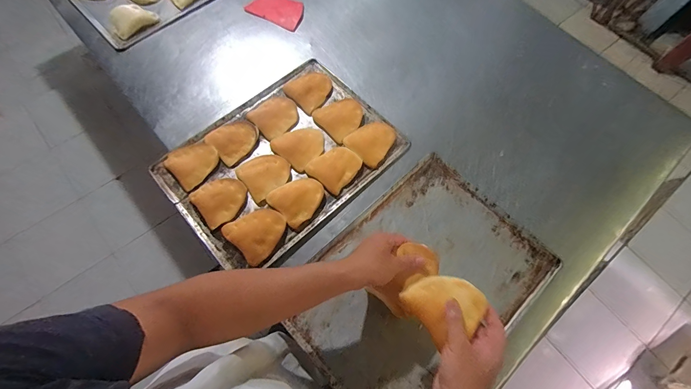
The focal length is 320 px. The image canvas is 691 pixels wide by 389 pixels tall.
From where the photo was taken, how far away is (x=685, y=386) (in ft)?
3.96

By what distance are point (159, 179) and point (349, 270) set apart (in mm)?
467

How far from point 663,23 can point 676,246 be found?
55.34 inches

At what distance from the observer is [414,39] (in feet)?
2.71

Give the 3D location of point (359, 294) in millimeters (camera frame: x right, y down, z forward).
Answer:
(25, 180, 576)

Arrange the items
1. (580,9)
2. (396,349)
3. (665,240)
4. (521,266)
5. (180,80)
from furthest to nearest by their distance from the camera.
(580,9) → (665,240) → (180,80) → (521,266) → (396,349)

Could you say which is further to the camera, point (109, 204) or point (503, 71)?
point (109, 204)

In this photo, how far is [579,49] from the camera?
0.84 metres

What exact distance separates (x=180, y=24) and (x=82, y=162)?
1.13 meters

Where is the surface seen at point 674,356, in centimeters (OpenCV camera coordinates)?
(128.5, 63.5, 125.8)

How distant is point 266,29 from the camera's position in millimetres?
817

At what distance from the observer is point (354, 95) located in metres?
0.76

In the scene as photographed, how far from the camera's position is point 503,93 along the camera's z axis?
77.7 centimetres

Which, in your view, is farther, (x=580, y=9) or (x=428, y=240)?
(x=580, y=9)

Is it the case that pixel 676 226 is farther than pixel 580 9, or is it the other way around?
pixel 580 9

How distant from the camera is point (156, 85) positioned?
746mm

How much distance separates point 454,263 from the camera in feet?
1.99

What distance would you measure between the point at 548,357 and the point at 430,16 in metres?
1.40

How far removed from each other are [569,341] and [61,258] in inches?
91.14

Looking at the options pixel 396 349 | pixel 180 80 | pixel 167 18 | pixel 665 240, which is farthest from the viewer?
pixel 665 240

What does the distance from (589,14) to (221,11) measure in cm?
242.0

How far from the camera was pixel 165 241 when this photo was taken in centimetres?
145.1

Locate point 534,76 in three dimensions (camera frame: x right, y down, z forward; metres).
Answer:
(0.470, -0.293, 0.802)
